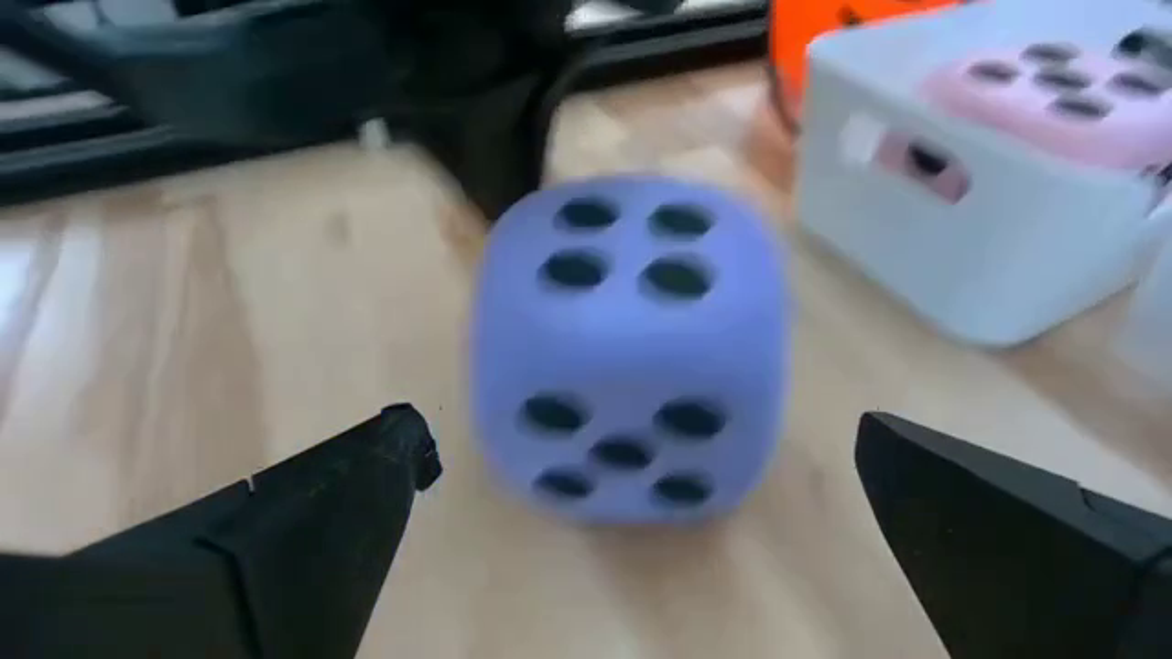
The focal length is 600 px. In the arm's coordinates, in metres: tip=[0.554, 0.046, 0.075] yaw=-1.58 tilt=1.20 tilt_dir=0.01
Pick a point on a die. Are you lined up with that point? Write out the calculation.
Die: pixel (630, 348)
Where the gripper would land, going straight down: (637, 626)
Error right in the image ~ -0.001 m
Error up in the image ~ 0.020 m
Image right, in the arm's axes = (cos(yaw), sin(yaw)) = (cos(-1.58), sin(-1.58)) = (-0.009, -1.000)
Image up, in the arm's axes = (-sin(yaw), cos(yaw)) = (1.000, -0.009)
Move = error right * image right + error up * image up = -0.001 * (-0.009, -1.000) + 0.020 * (1.000, -0.009) = (0.020, 0.001) m
Target = tip + move = (0.554, 0.046) + (0.020, 0.001) = (0.574, 0.047) m
Length of the move = sqrt(0.020**2 + 0.001**2) = 0.02002 m
Lined up (within 0.02 m)? 0.02002 >= 0.02, so no
